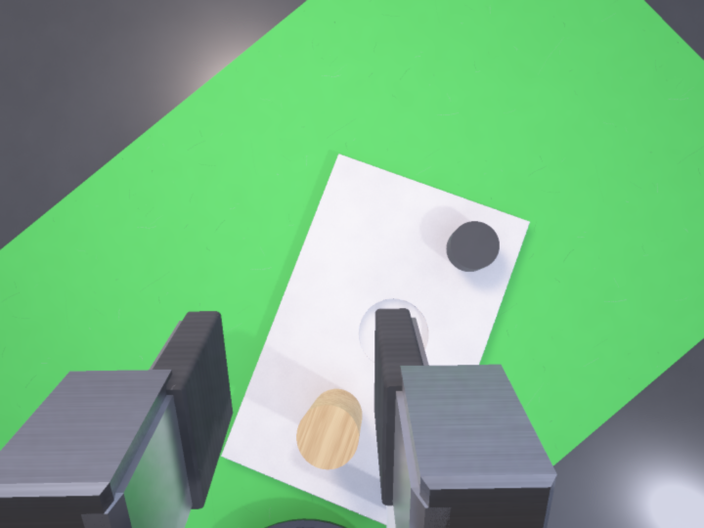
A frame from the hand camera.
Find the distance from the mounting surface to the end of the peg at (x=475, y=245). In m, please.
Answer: 0.021 metres.
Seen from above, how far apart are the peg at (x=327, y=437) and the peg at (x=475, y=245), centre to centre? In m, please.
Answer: 0.140 metres.
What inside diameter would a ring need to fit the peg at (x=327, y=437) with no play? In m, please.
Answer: 0.034 metres.
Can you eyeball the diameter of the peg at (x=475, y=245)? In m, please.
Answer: 0.030 metres.
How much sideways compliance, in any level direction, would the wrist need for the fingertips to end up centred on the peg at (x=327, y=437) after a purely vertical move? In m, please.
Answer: 0.057 metres.
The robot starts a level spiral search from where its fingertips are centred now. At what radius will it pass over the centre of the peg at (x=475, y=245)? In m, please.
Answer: 0.093 metres.
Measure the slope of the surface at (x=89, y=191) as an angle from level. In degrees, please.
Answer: 0 degrees.
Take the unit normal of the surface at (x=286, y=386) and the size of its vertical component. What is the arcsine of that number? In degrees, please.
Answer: 90 degrees.
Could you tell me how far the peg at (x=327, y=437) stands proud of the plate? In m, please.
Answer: 0.059 metres.
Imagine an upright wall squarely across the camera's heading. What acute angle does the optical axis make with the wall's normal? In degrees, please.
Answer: 84 degrees.
